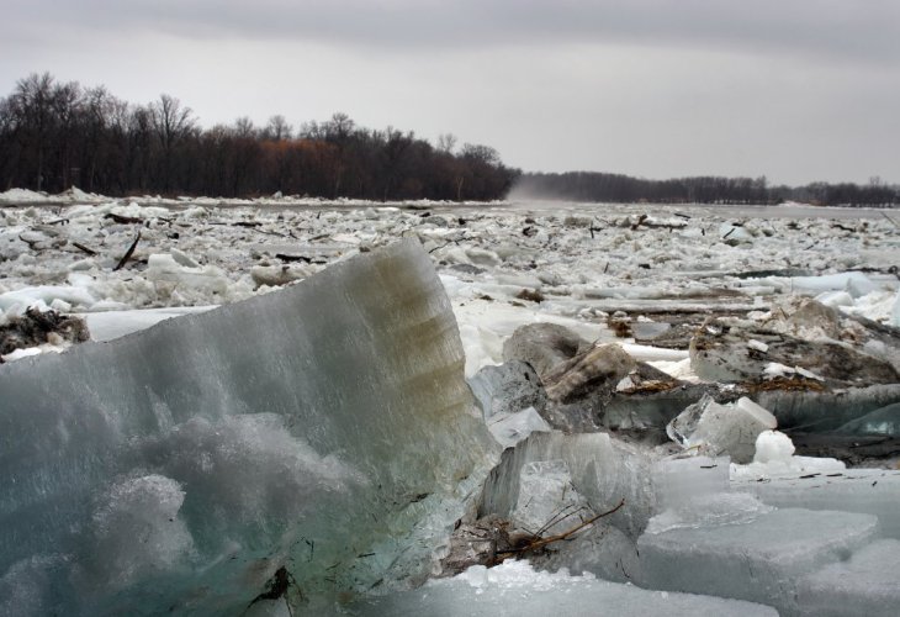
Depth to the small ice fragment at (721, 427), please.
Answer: 4.19 m.
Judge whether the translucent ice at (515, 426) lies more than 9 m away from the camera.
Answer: Nope.
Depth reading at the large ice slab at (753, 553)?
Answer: 2.81 m.
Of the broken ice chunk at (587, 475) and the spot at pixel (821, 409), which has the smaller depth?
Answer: The broken ice chunk at (587, 475).
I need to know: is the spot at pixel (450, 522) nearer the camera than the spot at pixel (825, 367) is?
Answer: Yep.
